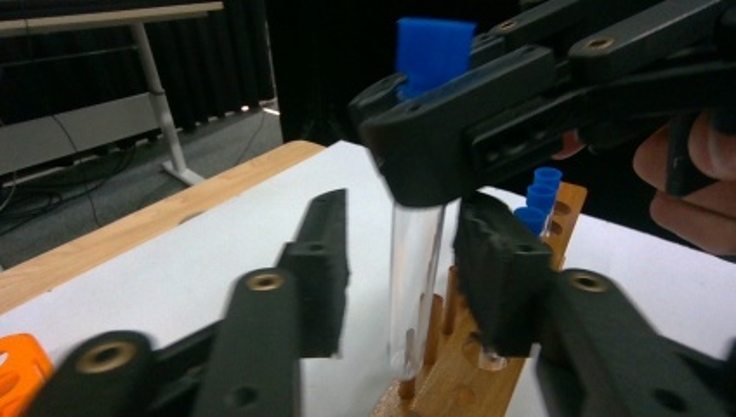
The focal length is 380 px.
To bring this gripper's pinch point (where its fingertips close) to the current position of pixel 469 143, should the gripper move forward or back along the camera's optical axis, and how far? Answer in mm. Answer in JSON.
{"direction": "back", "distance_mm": 35}

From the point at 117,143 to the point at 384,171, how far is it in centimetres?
227.2

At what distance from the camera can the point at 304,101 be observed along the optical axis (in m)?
1.49

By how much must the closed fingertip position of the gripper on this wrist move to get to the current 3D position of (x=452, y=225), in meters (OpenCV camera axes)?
(0.082, 0.011, 0.297)

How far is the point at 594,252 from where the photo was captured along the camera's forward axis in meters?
0.37

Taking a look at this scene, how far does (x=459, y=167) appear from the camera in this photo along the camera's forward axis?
0.08 metres

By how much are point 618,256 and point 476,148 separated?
0.37 meters

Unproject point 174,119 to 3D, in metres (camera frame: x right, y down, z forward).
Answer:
(-1.082, -0.504, 2.107)

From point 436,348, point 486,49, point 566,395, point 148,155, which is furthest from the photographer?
point 148,155

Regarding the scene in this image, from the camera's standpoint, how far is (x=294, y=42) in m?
1.35

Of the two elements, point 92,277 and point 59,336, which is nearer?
point 59,336

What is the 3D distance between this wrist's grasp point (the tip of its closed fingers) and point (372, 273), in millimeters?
241

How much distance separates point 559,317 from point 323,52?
4.700 ft

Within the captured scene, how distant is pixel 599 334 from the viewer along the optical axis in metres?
0.06

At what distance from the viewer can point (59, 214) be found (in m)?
1.50

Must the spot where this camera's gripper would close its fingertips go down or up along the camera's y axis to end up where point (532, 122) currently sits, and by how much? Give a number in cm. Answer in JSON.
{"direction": "up", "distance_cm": 2.4}

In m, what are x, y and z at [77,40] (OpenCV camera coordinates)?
(-1.223, -0.708, 1.576)

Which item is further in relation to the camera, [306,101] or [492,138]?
[306,101]

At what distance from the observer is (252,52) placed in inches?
93.85

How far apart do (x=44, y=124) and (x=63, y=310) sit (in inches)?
55.47

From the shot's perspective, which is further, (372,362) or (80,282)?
(80,282)

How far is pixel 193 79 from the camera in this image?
2114 mm

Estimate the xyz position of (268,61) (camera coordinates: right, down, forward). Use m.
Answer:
(-0.661, -0.984, 2.515)

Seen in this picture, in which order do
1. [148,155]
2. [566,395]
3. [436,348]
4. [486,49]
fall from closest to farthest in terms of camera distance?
1. [566,395]
2. [486,49]
3. [436,348]
4. [148,155]

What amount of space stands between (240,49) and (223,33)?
14.2 centimetres

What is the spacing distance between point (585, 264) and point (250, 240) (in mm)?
329

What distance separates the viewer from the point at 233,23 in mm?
2195
